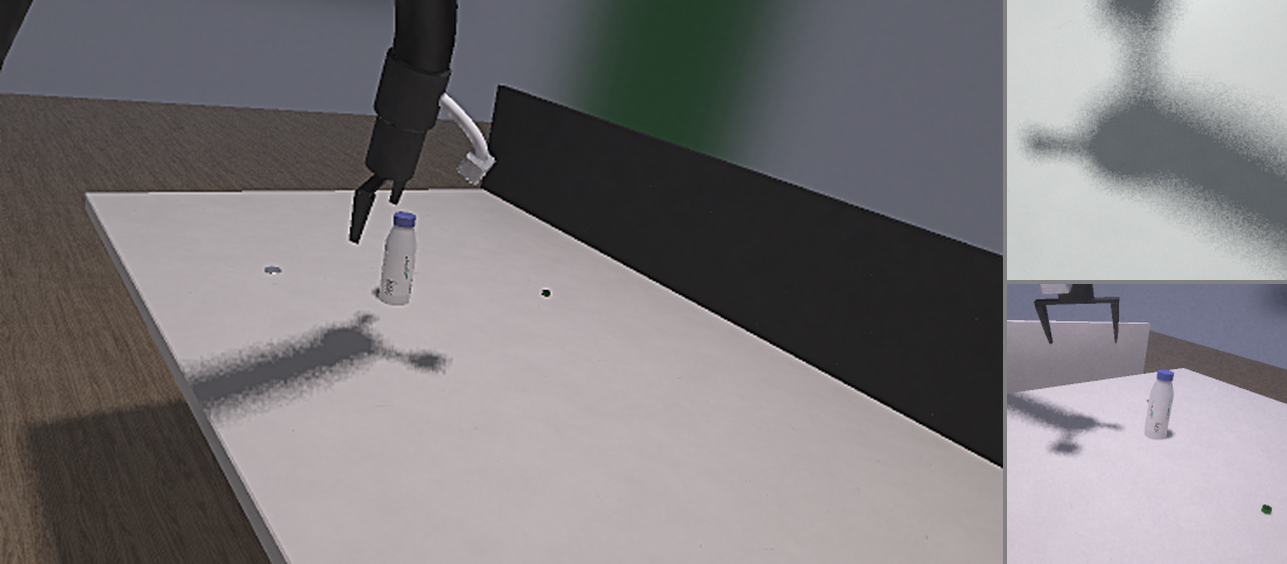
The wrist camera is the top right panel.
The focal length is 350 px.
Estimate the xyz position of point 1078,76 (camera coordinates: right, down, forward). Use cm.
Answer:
(-5.0, -4.5, 24.9)

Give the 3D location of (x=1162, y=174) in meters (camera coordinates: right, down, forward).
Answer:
(0.011, 0.028, 0.281)

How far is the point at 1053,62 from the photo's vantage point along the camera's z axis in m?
0.245

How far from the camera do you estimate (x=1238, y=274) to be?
0.322 m

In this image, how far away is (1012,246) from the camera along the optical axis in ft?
1.061

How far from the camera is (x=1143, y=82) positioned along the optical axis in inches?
9.81

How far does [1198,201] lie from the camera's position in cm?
29.0

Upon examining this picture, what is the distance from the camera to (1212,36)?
23.6 centimetres

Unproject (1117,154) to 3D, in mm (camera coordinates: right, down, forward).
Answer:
(-24, 11, 275)

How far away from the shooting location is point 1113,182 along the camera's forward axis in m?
0.286

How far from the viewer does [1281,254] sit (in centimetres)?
30.9

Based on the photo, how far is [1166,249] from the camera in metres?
0.314
